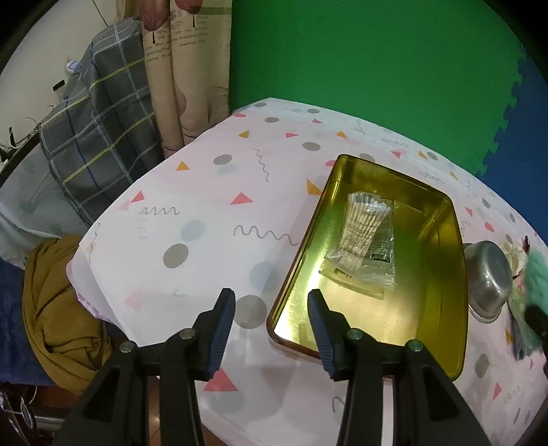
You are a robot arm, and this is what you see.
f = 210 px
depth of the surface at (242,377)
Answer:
5.6 inches
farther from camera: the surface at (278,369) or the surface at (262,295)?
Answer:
the surface at (262,295)
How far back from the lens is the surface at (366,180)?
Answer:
10.2 inches
